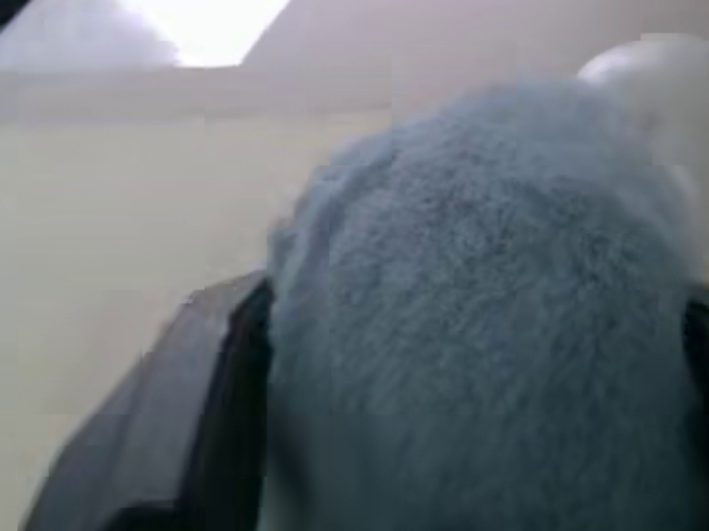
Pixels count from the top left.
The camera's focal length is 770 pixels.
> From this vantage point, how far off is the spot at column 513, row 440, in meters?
0.068 m
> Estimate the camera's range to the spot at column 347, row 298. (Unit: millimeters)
76 mm
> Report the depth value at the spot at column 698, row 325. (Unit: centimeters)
7.8 cm
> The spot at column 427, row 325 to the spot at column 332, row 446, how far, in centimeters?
1.6 cm
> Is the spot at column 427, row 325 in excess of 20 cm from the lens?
nope
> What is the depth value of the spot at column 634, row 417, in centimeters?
7.0 cm
